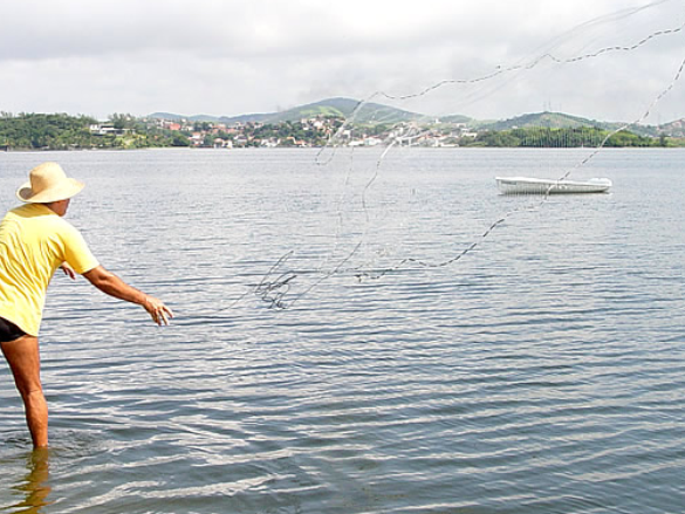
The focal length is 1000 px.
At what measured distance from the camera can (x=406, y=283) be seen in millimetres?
19681

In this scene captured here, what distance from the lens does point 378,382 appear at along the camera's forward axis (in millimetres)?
11799

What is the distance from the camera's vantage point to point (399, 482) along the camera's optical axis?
27.3ft

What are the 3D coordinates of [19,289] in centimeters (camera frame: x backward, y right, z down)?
(-788, -258, 26)

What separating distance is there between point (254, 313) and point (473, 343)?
4274mm

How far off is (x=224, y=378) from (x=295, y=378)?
0.87 m

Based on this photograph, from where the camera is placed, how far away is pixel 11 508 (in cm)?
757

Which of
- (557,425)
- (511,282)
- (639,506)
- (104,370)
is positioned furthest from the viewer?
(511,282)

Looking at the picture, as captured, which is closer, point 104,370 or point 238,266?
point 104,370

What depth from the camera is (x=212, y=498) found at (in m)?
7.95

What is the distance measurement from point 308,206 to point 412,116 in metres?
32.7

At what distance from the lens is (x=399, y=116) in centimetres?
1157

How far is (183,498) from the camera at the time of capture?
7.93 meters

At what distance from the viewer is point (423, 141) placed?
11.5m

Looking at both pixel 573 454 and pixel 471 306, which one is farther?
pixel 471 306

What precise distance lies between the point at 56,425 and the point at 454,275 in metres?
12.6

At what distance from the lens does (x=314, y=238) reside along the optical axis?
98.0 feet

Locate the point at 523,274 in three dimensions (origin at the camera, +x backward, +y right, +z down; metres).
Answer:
(-21.67, 3.89, 0.38)

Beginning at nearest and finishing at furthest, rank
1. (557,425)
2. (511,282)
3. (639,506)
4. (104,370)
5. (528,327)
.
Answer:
(639,506) → (557,425) → (104,370) → (528,327) → (511,282)

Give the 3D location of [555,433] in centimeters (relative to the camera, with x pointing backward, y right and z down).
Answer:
(-979, 206, 171)

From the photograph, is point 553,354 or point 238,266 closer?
point 553,354

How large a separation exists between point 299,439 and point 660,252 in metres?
19.2

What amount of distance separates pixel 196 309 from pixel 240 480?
31.0 feet
